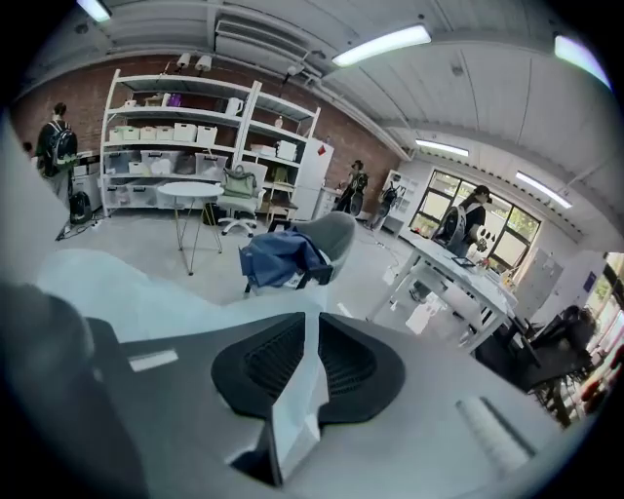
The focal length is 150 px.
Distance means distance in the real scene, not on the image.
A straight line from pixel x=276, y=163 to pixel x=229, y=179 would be 1.09 m long.
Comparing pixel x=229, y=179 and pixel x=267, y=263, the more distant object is pixel x=229, y=179.
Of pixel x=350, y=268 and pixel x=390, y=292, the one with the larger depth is pixel x=350, y=268.
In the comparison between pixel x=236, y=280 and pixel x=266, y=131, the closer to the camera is pixel x=236, y=280.
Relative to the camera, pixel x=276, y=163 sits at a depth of 2.46 m.
